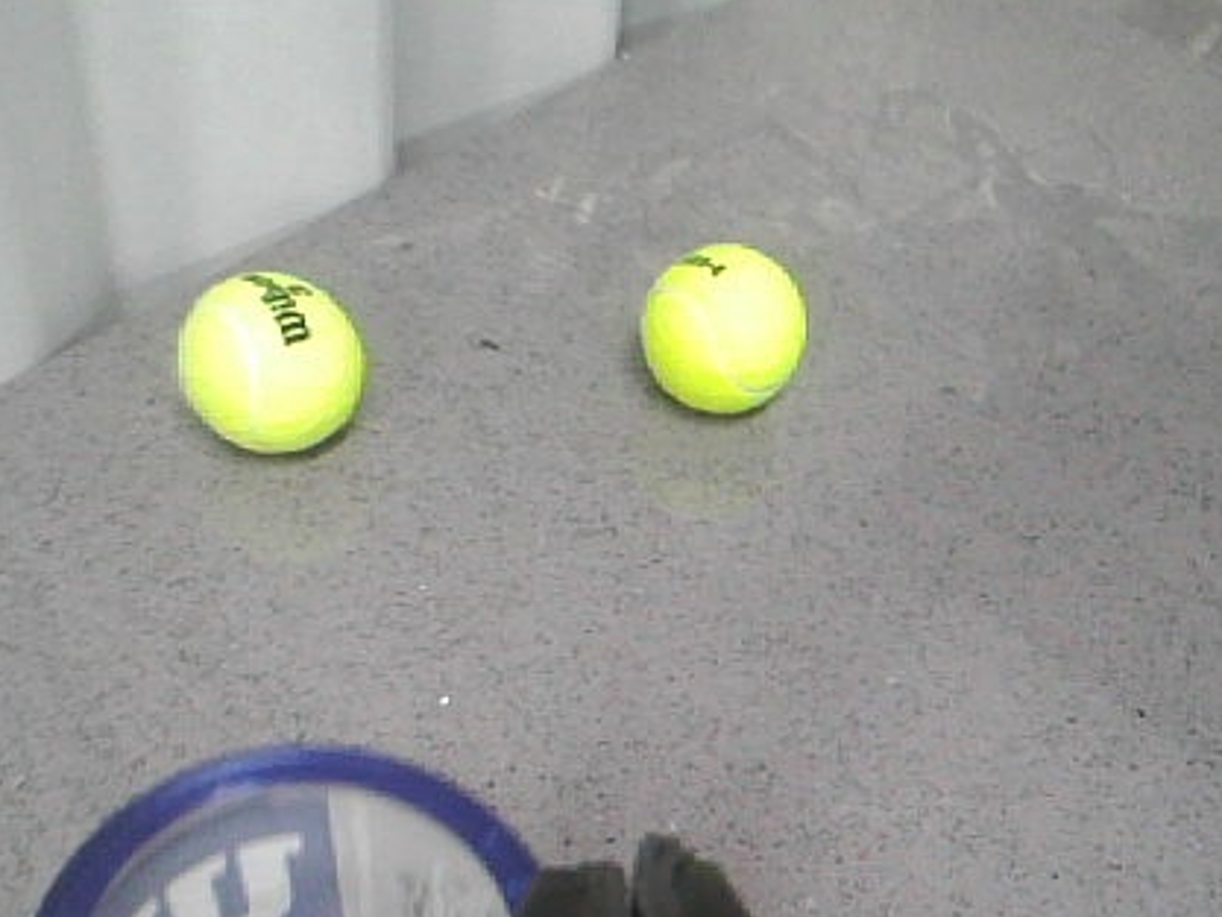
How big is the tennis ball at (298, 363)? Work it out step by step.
Physical span ≈ 6.7 cm
Edge pixels: (180, 363), (364, 363)
Span in the image = 364 - 180 = 184 px
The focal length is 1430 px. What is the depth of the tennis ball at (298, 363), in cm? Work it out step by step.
Distance from the camera = focal length · physical span / span in the image = 1430 · 6.7 / 184 = 52.1 cm
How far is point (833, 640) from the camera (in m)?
0.538
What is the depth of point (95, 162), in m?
0.578
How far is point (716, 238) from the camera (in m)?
0.686
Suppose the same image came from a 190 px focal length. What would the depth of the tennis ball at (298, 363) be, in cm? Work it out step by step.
Distance from the camera = focal length · physical span / span in the image = 190 · 6.7 / 184 = 6.9 cm
